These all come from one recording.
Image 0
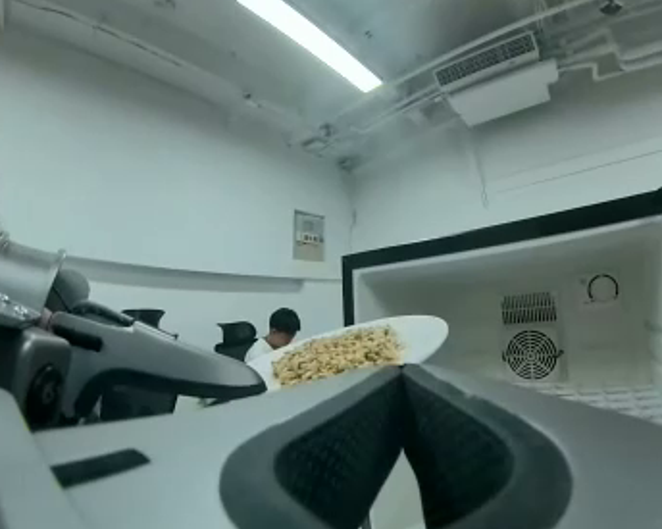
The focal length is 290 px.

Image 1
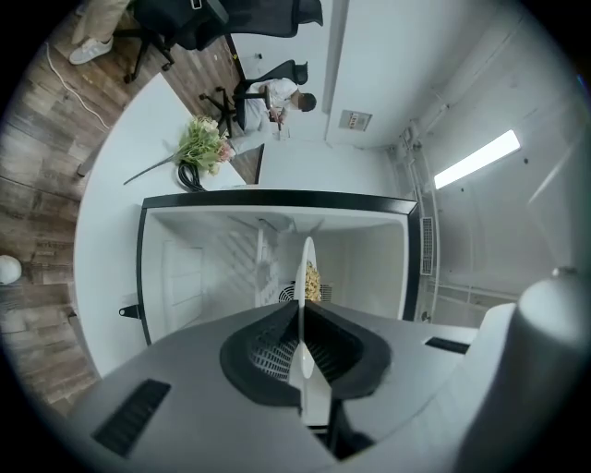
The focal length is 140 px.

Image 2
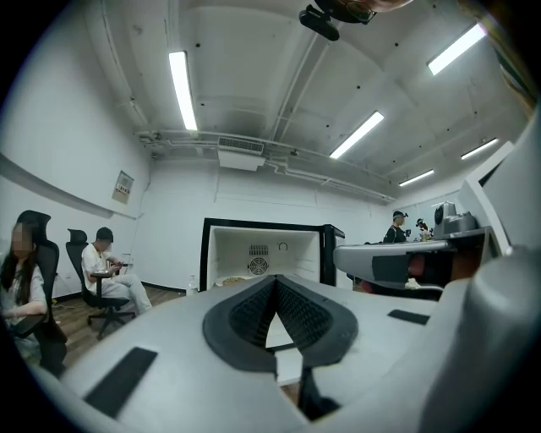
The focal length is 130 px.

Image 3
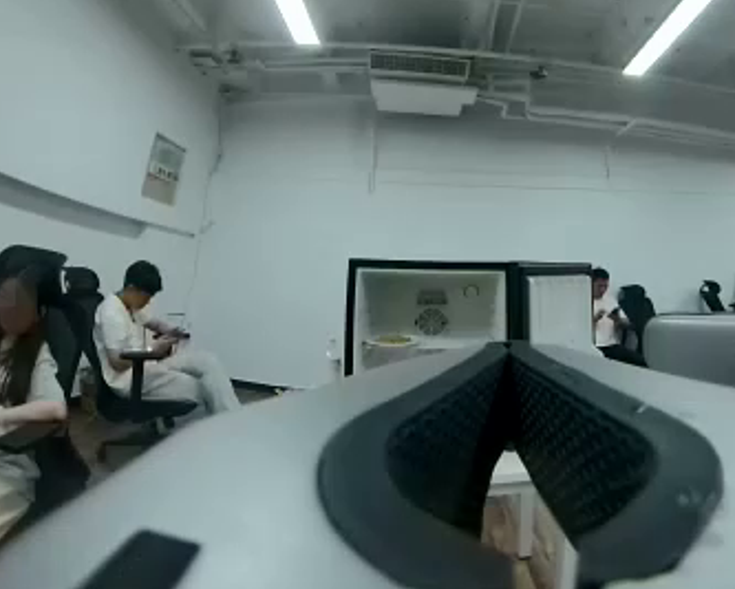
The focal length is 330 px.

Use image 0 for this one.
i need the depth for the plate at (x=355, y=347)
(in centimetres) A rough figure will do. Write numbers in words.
twenty centimetres
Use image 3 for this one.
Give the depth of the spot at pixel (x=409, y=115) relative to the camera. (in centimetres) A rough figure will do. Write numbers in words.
three hundred four centimetres
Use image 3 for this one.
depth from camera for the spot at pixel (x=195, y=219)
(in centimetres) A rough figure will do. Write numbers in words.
three hundred forty centimetres
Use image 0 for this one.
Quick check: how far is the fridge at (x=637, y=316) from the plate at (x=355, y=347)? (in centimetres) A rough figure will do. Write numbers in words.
thirty-nine centimetres
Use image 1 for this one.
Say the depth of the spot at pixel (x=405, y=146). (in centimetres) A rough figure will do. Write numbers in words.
two hundred two centimetres
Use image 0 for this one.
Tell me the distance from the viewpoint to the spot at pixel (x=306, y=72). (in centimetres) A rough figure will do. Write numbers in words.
two hundred forty centimetres
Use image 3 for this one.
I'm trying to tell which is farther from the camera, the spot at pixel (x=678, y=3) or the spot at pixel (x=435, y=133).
the spot at pixel (x=435, y=133)
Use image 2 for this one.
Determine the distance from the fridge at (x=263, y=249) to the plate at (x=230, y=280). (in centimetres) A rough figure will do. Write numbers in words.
twenty centimetres
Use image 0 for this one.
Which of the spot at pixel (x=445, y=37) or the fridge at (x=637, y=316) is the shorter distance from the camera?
the fridge at (x=637, y=316)
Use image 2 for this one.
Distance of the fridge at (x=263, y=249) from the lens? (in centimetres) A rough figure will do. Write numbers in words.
fifty-seven centimetres
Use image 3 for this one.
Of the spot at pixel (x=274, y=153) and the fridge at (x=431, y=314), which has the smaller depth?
the fridge at (x=431, y=314)
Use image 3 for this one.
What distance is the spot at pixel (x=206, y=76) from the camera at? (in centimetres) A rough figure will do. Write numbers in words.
two hundred ninety-eight centimetres
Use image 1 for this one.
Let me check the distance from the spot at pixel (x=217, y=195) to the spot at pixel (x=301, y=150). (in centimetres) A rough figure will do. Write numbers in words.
two hundred ninety-nine centimetres
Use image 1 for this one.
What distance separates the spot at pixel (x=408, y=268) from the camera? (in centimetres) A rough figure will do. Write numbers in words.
fifteen centimetres
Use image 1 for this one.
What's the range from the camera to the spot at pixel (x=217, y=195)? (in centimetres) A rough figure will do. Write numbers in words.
sixteen centimetres
